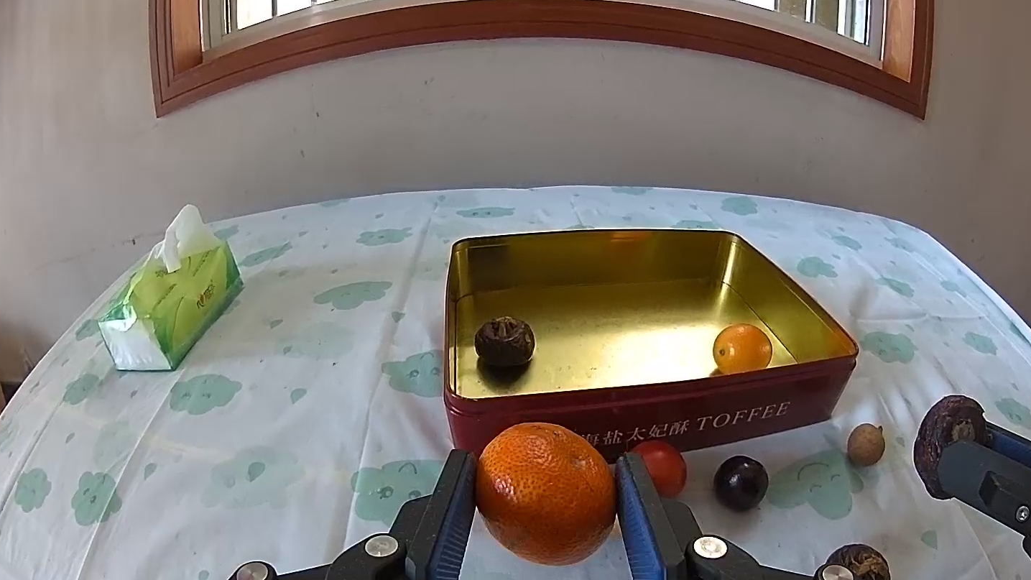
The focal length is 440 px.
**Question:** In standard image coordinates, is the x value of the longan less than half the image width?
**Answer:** no

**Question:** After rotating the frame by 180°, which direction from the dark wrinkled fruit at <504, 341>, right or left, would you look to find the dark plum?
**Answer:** left

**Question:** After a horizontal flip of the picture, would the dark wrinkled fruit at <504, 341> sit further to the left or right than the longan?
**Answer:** right

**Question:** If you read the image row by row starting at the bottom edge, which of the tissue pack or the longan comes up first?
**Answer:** the longan

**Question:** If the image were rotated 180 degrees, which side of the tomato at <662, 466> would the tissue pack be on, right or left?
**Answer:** right

